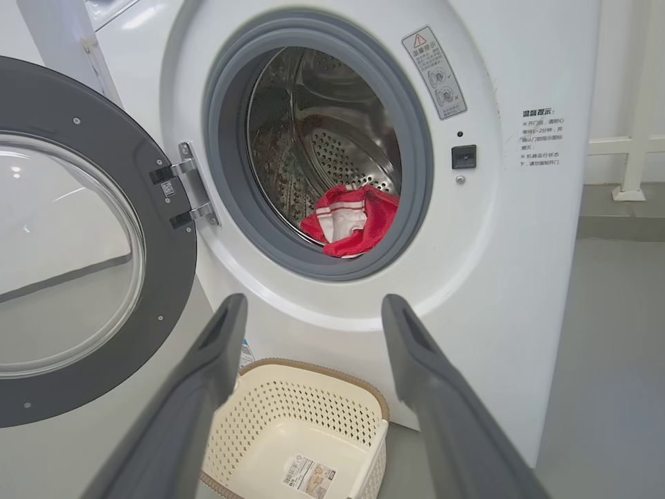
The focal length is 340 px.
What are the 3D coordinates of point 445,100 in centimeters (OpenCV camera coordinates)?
(10.0, -13.1, 30.1)

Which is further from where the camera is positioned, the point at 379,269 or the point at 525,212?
the point at 379,269

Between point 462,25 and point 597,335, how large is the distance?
0.651 m

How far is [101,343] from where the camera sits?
425 mm

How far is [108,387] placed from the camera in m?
0.442

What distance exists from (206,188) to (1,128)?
24.4cm

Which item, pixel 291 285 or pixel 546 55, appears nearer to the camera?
pixel 546 55

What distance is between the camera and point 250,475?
526 mm

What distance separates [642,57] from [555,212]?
0.746m

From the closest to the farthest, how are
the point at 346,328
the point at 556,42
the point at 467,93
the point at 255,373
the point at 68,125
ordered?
the point at 556,42
the point at 467,93
the point at 68,125
the point at 346,328
the point at 255,373

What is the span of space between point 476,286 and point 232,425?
1.438ft

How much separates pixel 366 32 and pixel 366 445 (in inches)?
21.69

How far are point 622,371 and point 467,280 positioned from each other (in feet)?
1.451

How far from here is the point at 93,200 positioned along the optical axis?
38.7 centimetres

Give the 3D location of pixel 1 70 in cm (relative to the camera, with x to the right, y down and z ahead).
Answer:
(-34.9, -19.1, 31.0)

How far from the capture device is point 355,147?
2.233 feet

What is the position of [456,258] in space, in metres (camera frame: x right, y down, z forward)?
(0.133, 0.010, 0.370)

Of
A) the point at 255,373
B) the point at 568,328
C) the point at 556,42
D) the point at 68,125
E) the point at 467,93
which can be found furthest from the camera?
the point at 568,328

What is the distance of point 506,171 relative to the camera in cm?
29.2

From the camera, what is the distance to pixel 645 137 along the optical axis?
0.770 metres

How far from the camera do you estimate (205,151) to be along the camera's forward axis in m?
0.466

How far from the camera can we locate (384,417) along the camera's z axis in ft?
1.407
